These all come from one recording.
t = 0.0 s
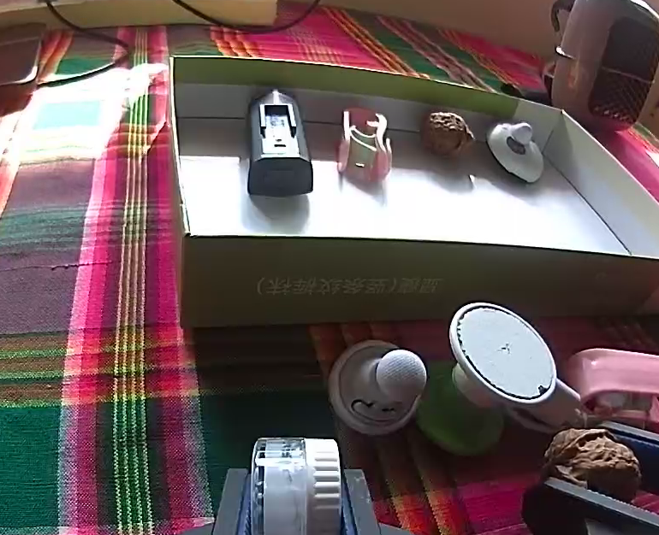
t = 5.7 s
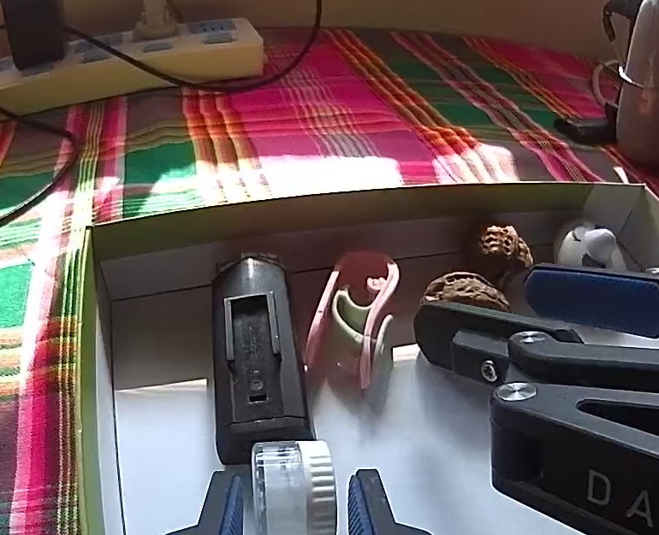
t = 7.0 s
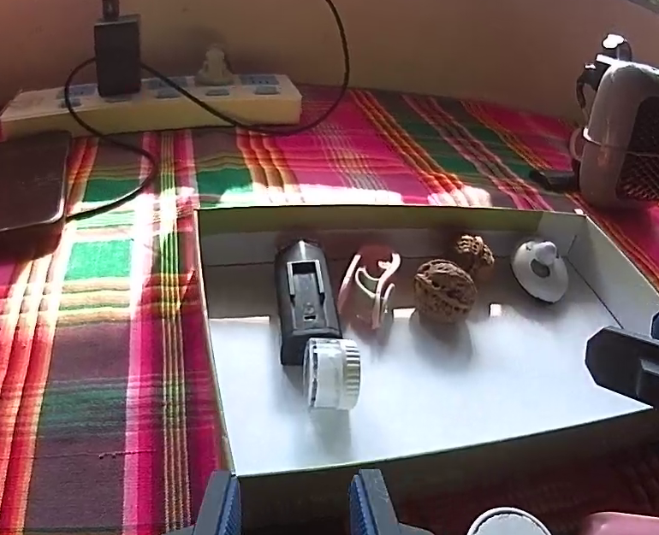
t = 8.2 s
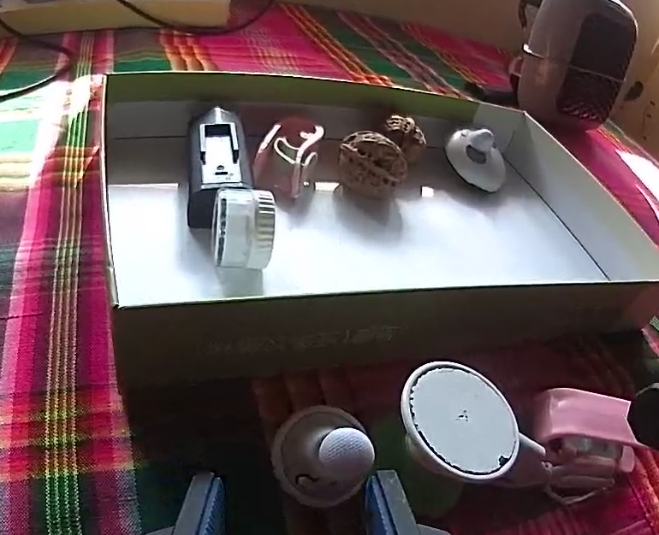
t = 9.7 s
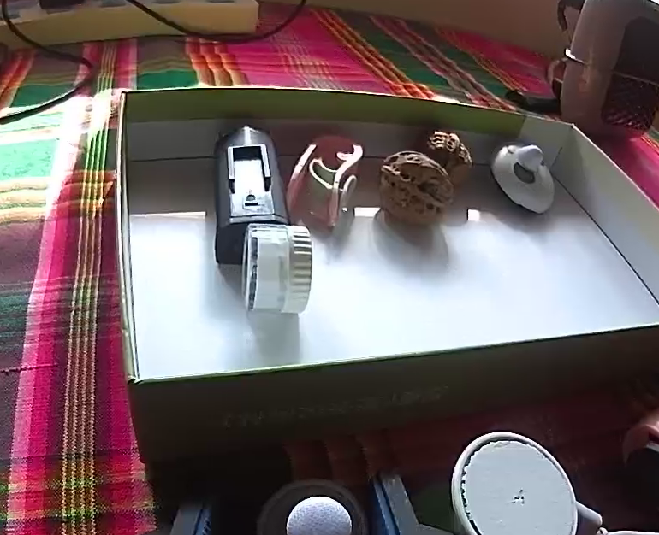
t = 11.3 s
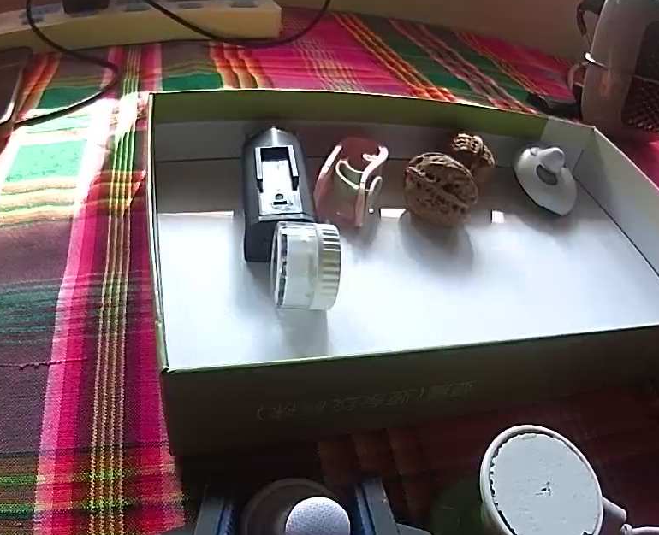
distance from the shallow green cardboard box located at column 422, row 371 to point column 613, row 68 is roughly 346 millimeters
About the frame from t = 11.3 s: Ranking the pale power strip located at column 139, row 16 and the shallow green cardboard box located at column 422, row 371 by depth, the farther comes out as the pale power strip.
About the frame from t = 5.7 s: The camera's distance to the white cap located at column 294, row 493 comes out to 108 millimeters.
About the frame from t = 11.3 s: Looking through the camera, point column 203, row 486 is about 122 millimeters away.
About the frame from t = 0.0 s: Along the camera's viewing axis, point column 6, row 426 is 118 millimeters out.
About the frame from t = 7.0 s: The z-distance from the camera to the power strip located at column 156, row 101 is 405 millimeters.
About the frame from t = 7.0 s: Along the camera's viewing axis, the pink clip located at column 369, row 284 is 256 millimeters out.
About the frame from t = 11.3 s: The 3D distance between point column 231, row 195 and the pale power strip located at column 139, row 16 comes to 241 millimeters.
